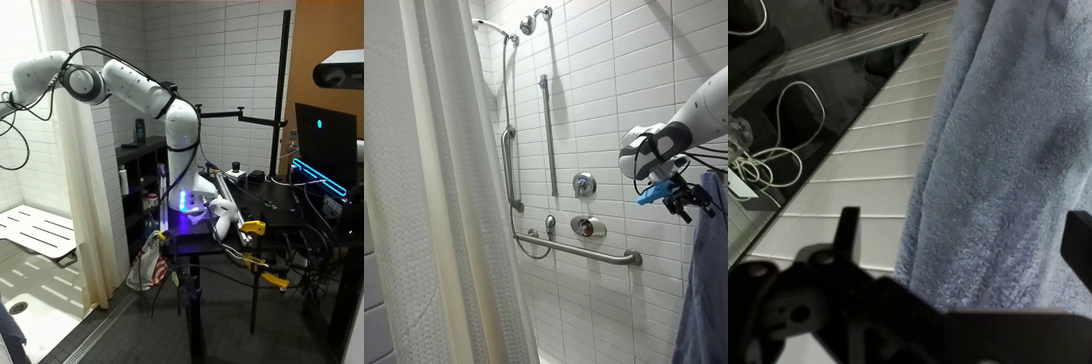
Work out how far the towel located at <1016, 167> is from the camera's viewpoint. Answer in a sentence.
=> It's about 24.1 centimeters away.
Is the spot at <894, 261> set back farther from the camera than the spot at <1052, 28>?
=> Yes
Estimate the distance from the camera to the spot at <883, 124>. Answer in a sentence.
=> That's 65.8 centimeters.
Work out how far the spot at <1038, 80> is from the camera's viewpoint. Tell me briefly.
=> 29.1 centimeters or so.
